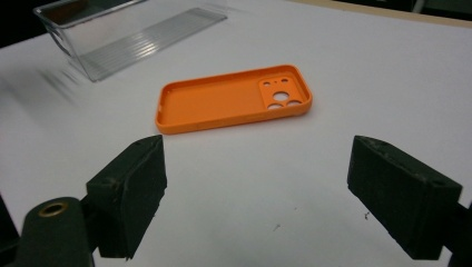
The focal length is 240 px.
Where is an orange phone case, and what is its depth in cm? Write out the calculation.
Location: (259, 95)
Opposite edges: (157, 110), (307, 87)
Apparent size = sqrt((307 - 157)**2 + (110 - 87)**2) = 152 px
Physical size ~ 15.7 cm
Distance = focal length * physical size / apparent size = 240 * 15.7 / 152 = 24.8 cm
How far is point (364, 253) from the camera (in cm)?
14.6
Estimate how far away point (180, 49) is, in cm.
35.4
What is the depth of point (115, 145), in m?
0.229
